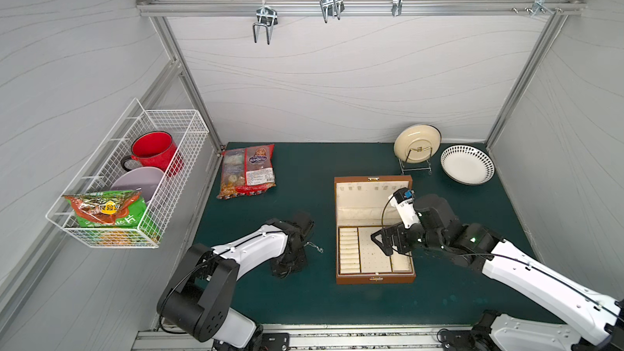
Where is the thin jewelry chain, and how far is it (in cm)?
(321, 250), 93.0 cm
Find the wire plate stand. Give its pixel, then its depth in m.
(428, 169), 1.121 m
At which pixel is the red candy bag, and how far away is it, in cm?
(247, 170), 108.1 cm
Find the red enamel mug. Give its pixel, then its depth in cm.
(156, 148), 66.6 cm
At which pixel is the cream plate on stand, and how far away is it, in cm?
(416, 143), 103.0 cm
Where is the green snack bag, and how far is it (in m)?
(122, 209), 0.542 m
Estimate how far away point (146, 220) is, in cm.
56.4
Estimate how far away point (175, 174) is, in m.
0.66
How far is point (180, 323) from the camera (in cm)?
43.7
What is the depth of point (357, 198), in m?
0.89
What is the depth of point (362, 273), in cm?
82.1
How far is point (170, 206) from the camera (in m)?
0.64
